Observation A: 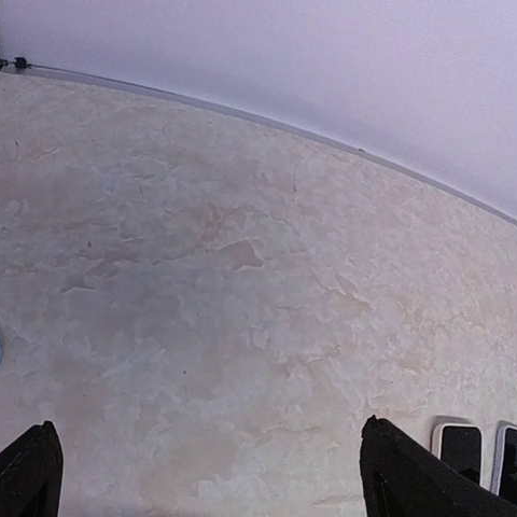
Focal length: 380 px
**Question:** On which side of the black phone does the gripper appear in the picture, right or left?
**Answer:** left

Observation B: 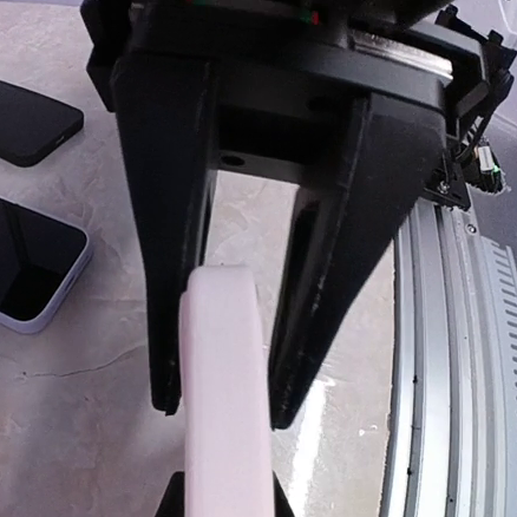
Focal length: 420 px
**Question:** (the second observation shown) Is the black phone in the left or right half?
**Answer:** left

